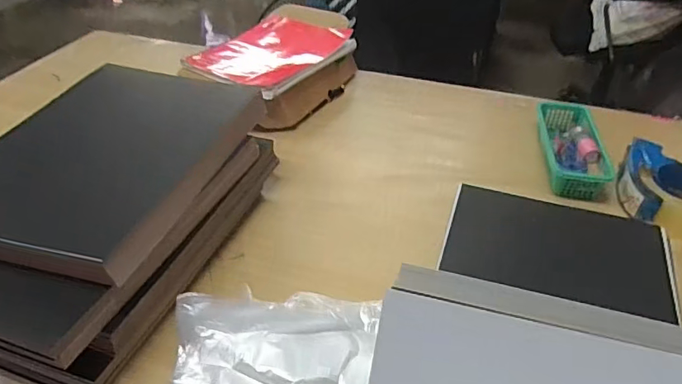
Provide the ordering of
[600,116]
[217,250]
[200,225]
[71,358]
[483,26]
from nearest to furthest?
[71,358] → [200,225] → [217,250] → [600,116] → [483,26]

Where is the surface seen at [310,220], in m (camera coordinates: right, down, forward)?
(-0.047, 0.042, 0.739)

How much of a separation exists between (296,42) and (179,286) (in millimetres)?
669

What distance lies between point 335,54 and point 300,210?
41.5 centimetres

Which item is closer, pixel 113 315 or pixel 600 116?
pixel 113 315

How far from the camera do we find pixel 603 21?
2.56 m

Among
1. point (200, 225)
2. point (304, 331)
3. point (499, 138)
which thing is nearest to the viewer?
point (304, 331)

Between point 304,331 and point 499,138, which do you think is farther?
point 499,138

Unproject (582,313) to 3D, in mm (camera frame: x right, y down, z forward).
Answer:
(173, 88, 362)

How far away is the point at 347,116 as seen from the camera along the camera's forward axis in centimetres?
99.6

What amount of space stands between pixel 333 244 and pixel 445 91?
568mm

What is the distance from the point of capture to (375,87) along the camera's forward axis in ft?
3.64

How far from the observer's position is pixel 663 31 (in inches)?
95.75

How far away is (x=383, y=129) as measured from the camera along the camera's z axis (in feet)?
3.14

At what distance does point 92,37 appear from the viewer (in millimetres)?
1275

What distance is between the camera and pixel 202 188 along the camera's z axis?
1.981 ft

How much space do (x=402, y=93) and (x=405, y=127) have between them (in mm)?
157

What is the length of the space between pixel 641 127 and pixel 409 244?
0.62m

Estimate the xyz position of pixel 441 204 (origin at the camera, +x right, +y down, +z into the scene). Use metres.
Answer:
(0.148, 0.019, 0.755)

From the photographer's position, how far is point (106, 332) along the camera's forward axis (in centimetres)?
47.6

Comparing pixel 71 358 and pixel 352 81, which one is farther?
pixel 352 81

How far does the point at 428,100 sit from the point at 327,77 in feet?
0.71

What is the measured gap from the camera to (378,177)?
832 mm
